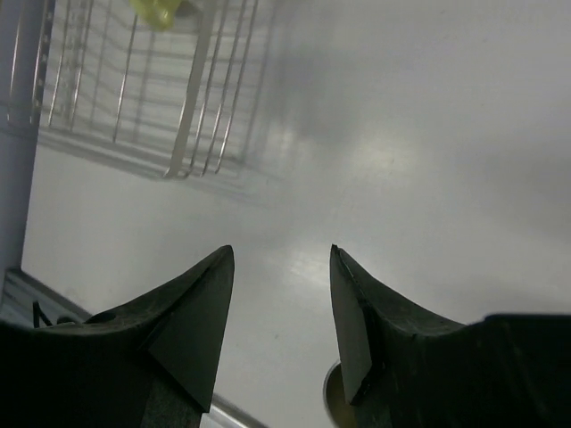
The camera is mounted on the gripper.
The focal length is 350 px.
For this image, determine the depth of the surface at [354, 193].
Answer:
approximately 0.359 m
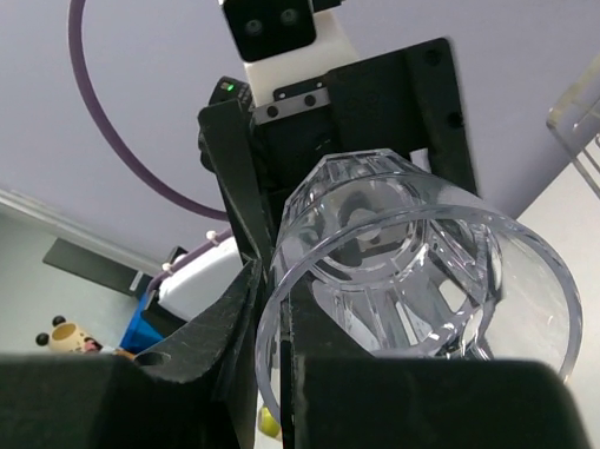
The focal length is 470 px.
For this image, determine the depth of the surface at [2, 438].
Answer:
approximately 0.030 m
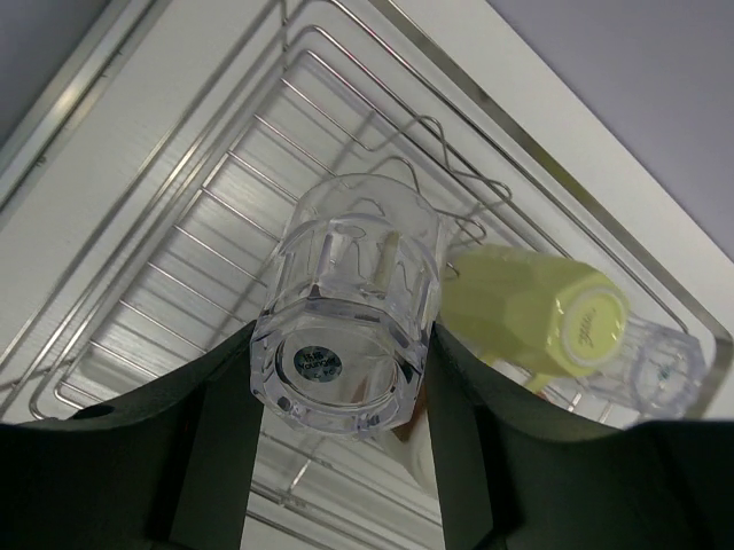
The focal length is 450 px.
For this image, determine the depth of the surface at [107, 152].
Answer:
approximately 0.293 m
